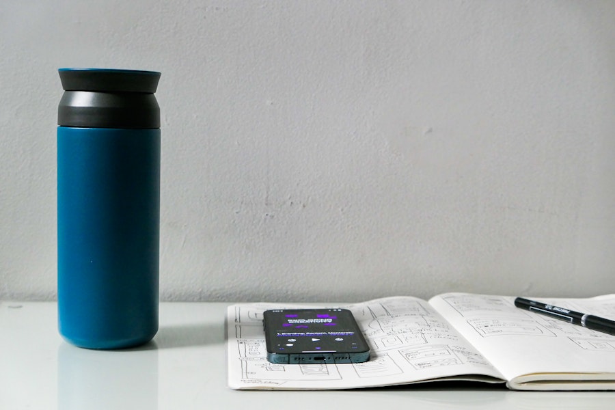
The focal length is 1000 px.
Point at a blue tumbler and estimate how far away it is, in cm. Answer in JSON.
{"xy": [108, 208], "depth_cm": 70.1}
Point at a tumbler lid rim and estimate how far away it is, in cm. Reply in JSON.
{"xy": [108, 80], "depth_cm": 68.4}
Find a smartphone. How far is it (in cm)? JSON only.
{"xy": [313, 336], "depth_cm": 73.7}
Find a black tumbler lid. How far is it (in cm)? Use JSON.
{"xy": [108, 98], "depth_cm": 69.0}
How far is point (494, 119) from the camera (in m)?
0.882
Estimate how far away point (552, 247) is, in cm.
90.9
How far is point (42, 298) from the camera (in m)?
0.864
